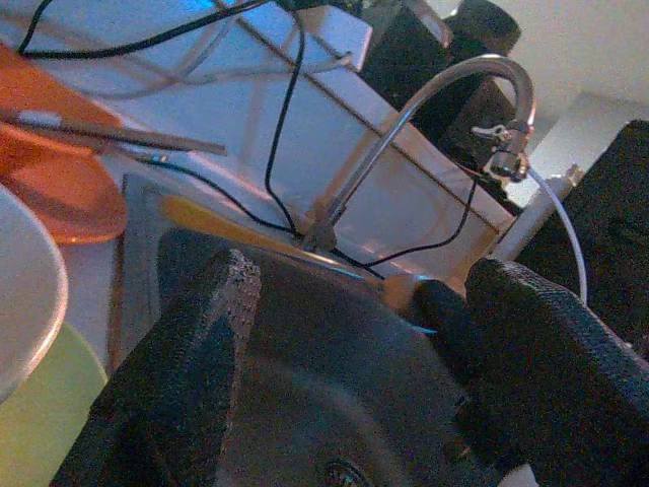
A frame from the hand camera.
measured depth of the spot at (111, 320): 23 cm
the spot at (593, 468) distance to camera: 6 cm
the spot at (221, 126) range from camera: 49 cm
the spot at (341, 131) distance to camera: 55 cm
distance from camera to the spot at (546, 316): 7 cm
